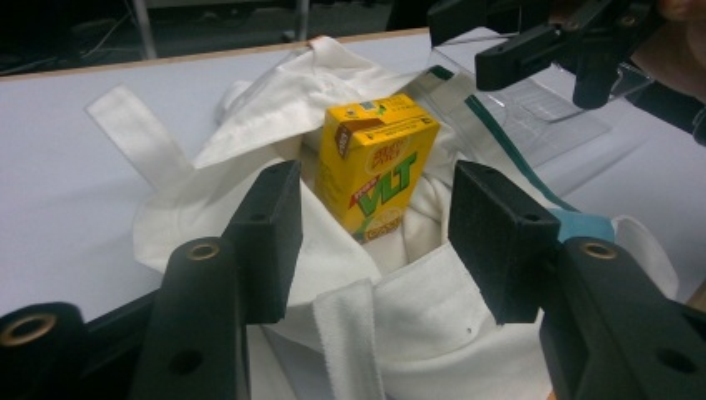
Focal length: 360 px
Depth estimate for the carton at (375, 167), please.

about 22.6 cm

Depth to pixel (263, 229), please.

about 7.6 cm

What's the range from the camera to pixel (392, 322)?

about 16.2 cm

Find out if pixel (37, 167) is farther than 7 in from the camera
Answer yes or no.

yes

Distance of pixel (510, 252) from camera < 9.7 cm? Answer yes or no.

yes

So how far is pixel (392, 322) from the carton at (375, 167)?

about 9.9 cm

